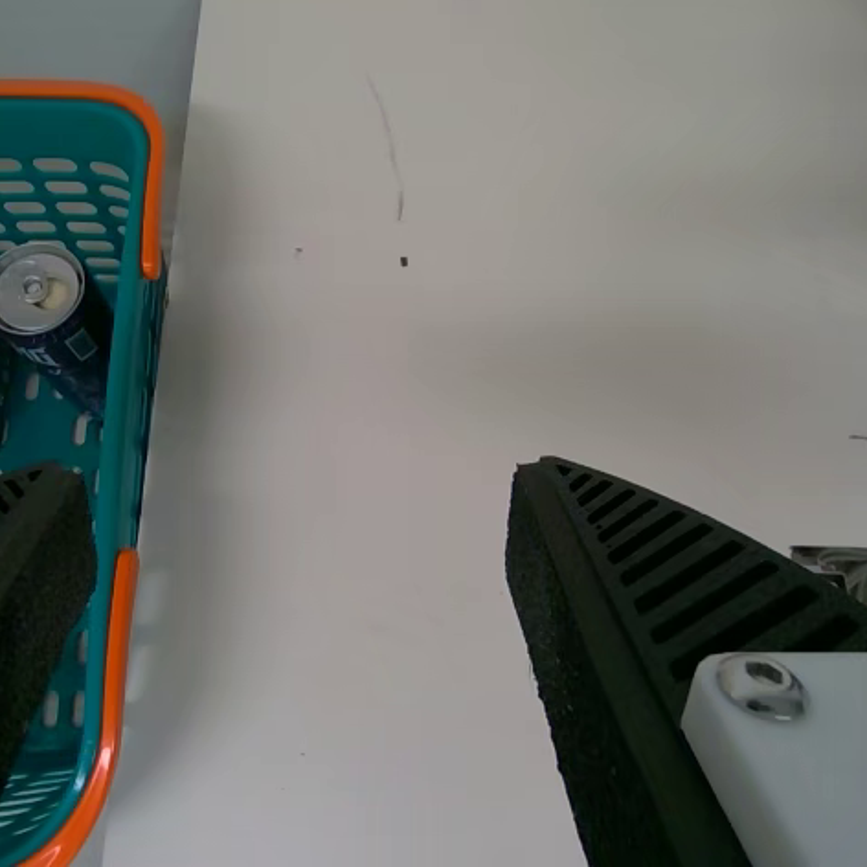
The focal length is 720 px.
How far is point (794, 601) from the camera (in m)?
0.08
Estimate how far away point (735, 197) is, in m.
0.41
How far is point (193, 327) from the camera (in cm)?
37.9
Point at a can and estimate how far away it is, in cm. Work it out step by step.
Pixel: (41, 298)
Endpoints: (27, 357), (99, 295)
Apparent span = √((99 - 27)² + (357 - 295)²) = 95 px
Actual span ≈ 5.0 cm
Depth = focal length × actual span / apparent span = 720 × 5.0 / 95 = 37.9 cm
